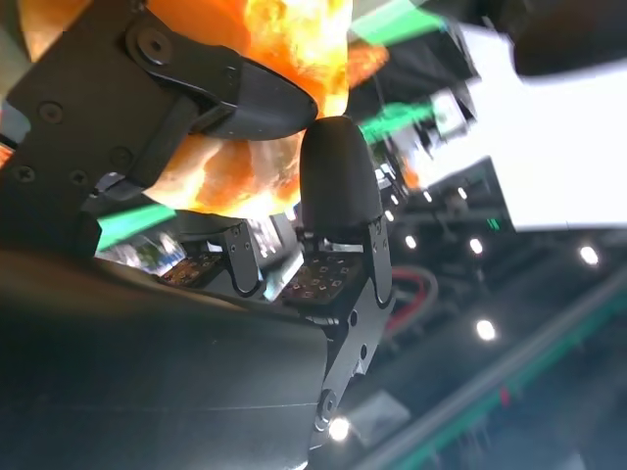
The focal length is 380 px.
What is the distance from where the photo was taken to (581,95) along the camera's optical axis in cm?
171.5

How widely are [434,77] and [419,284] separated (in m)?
4.609

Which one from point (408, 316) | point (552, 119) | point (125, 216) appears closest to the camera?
point (125, 216)

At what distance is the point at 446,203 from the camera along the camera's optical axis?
236.48 inches

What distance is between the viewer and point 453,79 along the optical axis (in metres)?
0.980

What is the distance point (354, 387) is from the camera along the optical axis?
12.664 ft

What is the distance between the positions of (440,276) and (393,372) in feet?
6.102

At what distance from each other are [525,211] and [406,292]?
302.6 cm

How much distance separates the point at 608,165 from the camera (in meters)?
1.786

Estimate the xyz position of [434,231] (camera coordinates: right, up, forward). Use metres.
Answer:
(1.857, 0.042, 6.144)

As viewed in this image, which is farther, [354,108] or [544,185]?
[544,185]

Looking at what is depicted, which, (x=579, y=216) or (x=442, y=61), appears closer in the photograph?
(x=442, y=61)

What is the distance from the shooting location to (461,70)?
978 millimetres

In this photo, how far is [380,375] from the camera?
12.563 feet

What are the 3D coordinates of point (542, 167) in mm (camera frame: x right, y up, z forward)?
(1253, 373, 2121)

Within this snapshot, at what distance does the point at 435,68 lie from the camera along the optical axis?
0.955 m

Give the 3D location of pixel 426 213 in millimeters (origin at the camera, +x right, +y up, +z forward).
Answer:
(1727, 327, 6134)

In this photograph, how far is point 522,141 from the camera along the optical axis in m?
2.132

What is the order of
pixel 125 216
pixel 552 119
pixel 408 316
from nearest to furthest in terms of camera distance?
1. pixel 125 216
2. pixel 552 119
3. pixel 408 316

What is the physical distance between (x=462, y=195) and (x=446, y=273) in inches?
57.52

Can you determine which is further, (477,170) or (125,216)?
(477,170)

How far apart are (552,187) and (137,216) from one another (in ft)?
7.136

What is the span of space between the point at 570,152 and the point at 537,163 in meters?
0.220
